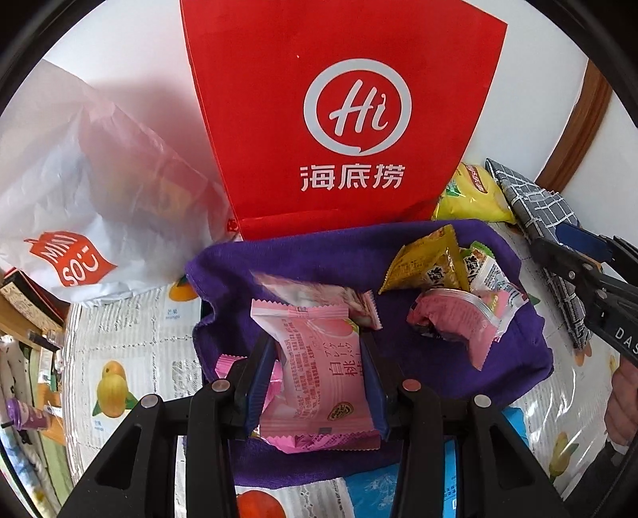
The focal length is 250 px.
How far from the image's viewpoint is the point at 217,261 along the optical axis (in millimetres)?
218

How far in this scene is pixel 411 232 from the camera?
0.807 feet

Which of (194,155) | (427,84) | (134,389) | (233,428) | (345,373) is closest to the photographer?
(233,428)

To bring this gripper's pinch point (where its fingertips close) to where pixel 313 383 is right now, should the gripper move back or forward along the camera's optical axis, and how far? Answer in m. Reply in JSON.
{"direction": "back", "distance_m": 0.037}

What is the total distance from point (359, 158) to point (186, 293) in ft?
0.71

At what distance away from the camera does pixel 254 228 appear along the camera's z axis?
0.24 meters

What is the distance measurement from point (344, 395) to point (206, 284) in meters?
0.16

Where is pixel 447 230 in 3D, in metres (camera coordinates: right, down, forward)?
(0.112, -0.039, 0.182)

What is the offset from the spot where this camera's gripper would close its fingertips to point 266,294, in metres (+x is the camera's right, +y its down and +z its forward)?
(-0.045, -0.018, 0.103)

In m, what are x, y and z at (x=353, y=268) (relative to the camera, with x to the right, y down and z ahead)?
(0.040, -0.008, 0.247)

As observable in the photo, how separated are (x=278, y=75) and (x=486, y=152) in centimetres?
39.8

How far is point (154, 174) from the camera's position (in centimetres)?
16.2

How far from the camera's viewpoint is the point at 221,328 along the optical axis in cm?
19.3

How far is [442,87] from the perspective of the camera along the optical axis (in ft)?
0.41

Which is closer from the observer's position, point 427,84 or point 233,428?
point 233,428

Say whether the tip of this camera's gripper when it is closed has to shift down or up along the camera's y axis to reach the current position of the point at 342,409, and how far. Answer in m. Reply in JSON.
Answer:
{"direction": "down", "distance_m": 0.021}

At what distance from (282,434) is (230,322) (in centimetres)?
13.7

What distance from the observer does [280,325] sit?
0.11m

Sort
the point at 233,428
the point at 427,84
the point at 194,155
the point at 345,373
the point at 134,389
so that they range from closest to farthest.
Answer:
the point at 233,428 → the point at 345,373 → the point at 427,84 → the point at 134,389 → the point at 194,155

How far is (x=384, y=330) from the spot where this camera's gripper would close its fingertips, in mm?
108

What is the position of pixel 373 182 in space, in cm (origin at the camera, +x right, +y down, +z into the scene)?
(5.4, -8.6, 20.8)

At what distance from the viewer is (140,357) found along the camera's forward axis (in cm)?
19.7

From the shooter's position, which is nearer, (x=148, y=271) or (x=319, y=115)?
(x=319, y=115)

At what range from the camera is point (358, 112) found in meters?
0.15

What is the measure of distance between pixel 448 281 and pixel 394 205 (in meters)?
0.09

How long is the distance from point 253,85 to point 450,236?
0.625ft

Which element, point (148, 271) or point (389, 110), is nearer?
point (389, 110)
